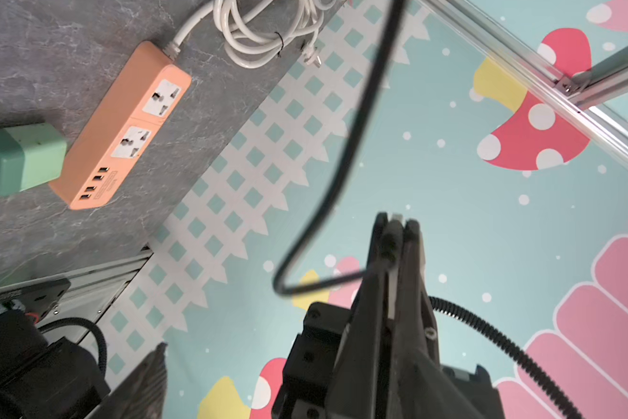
**whats closer to the camera the orange power strip at column 146, row 91 or the mint-green plastic charger cube at column 22, row 153**
mint-green plastic charger cube

**Tell me the actual length of the orange power strip at column 146, row 91. Use inches.**
6.1

**How far is the mint-green plastic charger cube at column 22, row 153 to the orange power strip at column 146, row 91? Use inches.**
3.9

